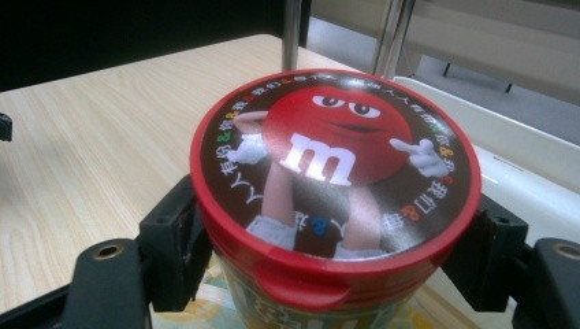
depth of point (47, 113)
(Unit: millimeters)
Estimated at 391 mm.
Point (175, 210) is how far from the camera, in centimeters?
About 7.1 cm from the camera.
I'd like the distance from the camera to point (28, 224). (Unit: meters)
Somewhere near 0.262 m.
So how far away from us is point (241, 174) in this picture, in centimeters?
6.3 cm or so.
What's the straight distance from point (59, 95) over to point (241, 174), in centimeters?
Somewhere around 49.6 cm.
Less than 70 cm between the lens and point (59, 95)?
yep
